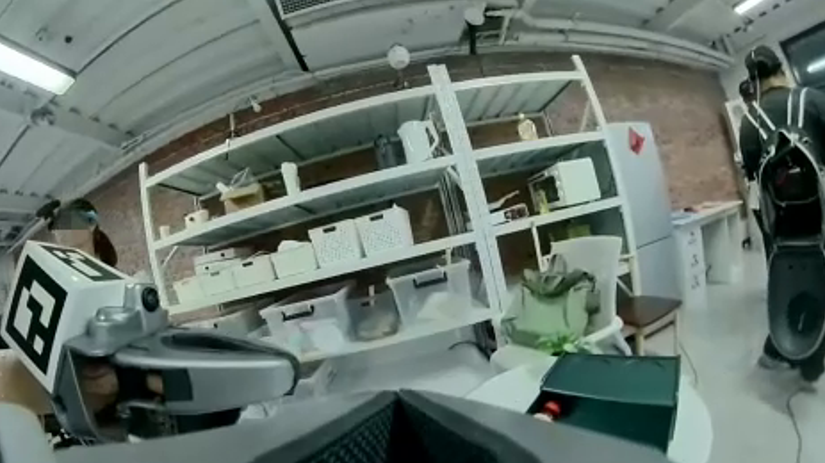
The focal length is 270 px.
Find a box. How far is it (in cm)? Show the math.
Pixel: (430, 291)
Edge pixels: (395, 297), (469, 284)
Apparent size = √((469 − 395)² + (297 − 284)²) = 75 px
True size ≈ 37.4 cm
Distance = focal length × true size ÷ apparent size = 270 × 37.4 ÷ 75 = 134.6 cm
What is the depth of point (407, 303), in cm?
133.0
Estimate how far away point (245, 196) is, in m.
1.355
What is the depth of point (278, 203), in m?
1.325
